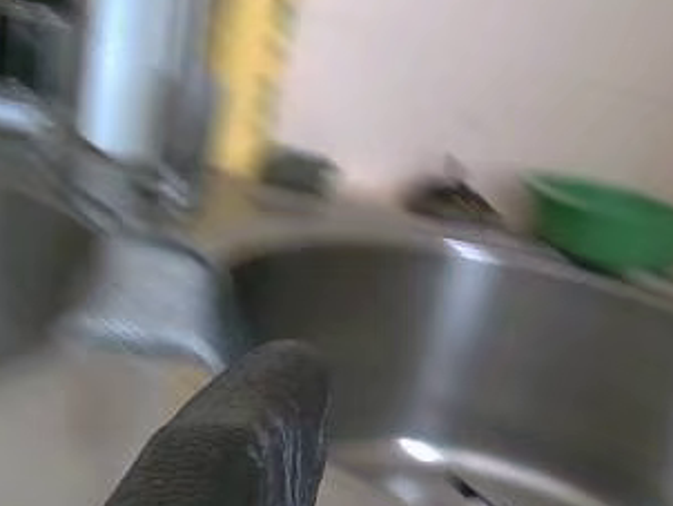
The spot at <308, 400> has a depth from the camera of 91 mm.
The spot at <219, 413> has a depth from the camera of 78 mm.
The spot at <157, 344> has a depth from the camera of 363 mm.
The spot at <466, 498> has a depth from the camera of 603 mm.
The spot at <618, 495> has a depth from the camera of 603 mm.
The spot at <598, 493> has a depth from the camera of 612 mm.
